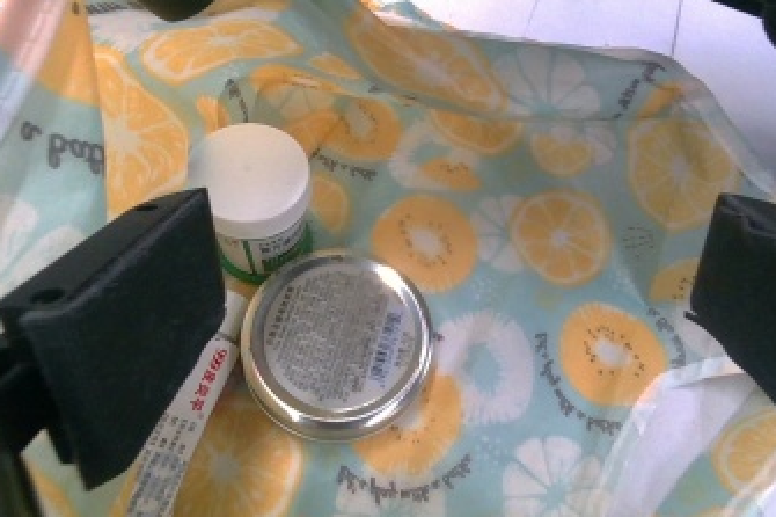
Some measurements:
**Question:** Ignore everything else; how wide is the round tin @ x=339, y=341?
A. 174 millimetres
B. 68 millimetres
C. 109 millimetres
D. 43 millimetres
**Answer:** B. 68 millimetres

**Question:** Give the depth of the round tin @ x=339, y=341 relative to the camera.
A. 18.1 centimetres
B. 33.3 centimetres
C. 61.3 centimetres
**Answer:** A. 18.1 centimetres

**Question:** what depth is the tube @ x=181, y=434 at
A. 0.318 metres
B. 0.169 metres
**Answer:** B. 0.169 metres

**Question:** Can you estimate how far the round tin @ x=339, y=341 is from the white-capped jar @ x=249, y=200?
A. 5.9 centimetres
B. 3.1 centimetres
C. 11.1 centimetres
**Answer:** A. 5.9 centimetres

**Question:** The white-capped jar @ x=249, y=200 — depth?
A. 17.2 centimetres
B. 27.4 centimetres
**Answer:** A. 17.2 centimetres

